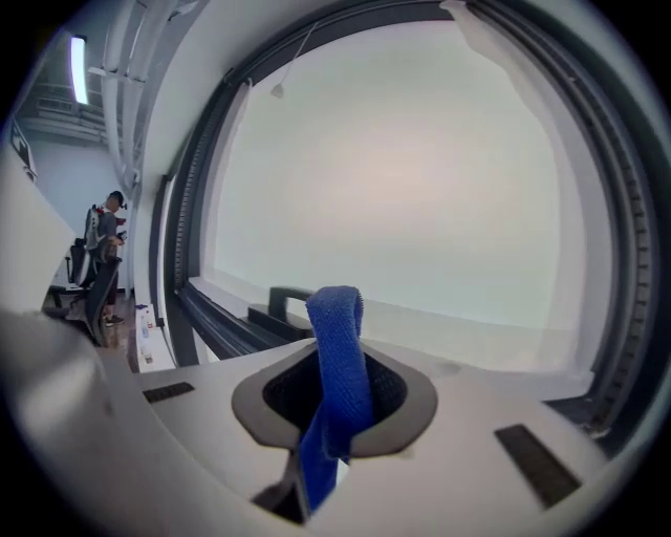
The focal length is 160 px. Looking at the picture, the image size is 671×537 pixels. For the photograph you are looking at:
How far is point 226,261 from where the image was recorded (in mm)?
326

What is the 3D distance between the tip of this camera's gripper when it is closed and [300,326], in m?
0.08

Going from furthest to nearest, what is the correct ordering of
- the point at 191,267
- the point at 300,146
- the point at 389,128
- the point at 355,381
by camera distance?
the point at 191,267 → the point at 300,146 → the point at 389,128 → the point at 355,381

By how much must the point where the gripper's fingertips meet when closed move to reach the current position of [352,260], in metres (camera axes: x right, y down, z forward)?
(0.024, -0.057, 0.077)

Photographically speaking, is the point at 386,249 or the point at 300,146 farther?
the point at 300,146

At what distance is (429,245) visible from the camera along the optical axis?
14.5 centimetres

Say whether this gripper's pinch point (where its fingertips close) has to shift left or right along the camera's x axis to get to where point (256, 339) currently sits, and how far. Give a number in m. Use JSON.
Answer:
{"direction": "left", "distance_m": 0.097}

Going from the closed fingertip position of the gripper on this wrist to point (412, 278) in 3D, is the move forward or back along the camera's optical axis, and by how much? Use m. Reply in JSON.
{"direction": "forward", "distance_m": 0.046}

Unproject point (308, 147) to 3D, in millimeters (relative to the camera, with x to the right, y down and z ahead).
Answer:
(-47, -188, 218)

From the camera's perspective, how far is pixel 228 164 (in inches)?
13.90

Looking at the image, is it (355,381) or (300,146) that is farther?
(300,146)

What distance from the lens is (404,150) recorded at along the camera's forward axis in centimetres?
15.3

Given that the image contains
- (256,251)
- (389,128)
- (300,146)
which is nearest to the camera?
(389,128)

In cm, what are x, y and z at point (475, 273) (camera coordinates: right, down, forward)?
(13.3, 0.9, 12.4)

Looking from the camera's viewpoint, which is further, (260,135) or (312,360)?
(260,135)

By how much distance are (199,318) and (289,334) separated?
21.9 centimetres

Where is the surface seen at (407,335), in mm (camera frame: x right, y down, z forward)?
(75, 77, 154)

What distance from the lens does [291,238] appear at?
22.8cm

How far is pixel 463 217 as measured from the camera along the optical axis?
0.13 m

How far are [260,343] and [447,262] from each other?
229mm

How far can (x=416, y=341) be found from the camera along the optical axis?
0.15 m

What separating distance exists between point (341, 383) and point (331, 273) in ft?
0.45

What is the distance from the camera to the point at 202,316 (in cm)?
24.0

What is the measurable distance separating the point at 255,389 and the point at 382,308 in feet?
0.47

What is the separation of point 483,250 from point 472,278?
30mm

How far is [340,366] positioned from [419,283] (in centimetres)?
11.7

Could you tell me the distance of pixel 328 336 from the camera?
0.08 m
